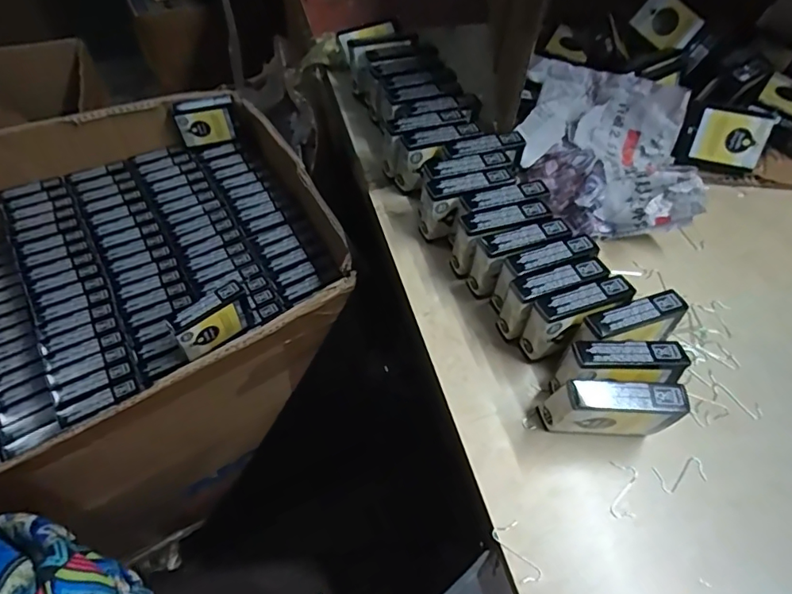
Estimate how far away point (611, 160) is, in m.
0.46
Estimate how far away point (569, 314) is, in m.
0.37
